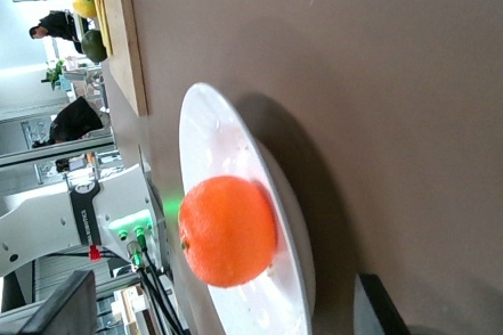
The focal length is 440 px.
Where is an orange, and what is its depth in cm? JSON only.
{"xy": [226, 213], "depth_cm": 28.1}
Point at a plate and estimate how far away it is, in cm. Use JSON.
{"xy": [264, 315], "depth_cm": 32.5}
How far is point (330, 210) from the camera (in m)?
0.24
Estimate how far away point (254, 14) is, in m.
0.28
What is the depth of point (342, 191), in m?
0.22
